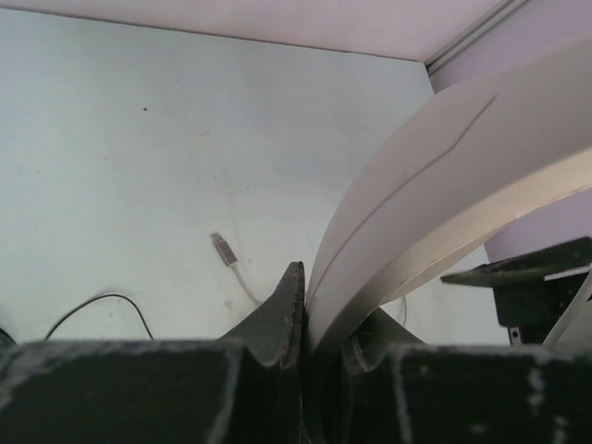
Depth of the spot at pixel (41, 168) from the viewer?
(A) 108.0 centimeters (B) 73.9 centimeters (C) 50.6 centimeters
C
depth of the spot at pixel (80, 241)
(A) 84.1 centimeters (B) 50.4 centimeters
B
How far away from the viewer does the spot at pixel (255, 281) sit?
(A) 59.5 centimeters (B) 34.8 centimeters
A
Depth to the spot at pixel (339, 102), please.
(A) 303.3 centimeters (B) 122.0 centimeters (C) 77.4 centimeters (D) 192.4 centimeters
C
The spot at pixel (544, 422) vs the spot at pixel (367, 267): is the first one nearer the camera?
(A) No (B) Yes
B
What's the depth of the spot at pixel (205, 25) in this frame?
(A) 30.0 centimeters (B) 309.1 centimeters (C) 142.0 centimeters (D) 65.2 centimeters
D
